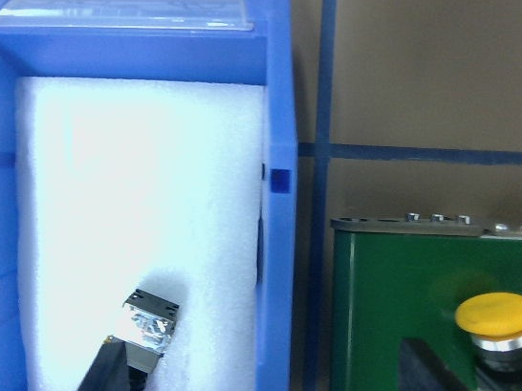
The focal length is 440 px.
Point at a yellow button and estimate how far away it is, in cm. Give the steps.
Pixel: (496, 314)
Endpoints: (491, 293), (491, 337)
Span in pixels = 337 - 293 = 44 px
True span ~ 2.4 cm
Depth = focal length * true span / span in pixels = 440 * 2.4 / 44 = 24.0 cm
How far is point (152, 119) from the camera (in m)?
0.295
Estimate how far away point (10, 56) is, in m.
0.286
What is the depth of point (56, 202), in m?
0.305
